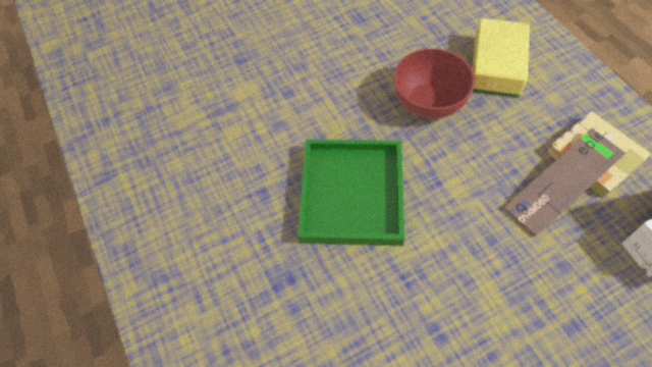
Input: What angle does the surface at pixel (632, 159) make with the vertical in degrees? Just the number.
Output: 89
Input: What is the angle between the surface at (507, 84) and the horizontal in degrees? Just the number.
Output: 90
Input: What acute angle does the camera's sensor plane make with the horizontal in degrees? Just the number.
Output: 30
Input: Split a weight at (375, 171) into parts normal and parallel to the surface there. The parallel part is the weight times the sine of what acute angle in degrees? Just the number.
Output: 0
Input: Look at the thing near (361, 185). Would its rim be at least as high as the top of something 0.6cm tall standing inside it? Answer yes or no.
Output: yes
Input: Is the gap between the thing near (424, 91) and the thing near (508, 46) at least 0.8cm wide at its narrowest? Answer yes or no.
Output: no
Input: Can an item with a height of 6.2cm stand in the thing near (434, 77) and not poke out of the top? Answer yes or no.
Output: no
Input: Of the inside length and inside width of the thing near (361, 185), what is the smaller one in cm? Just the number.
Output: 9.9
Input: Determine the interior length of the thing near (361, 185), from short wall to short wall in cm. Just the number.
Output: 11.2
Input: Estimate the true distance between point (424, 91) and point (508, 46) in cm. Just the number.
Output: 11.4
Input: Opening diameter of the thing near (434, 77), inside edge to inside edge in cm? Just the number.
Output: 8.9
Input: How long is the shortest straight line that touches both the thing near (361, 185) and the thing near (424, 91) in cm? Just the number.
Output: 3.8
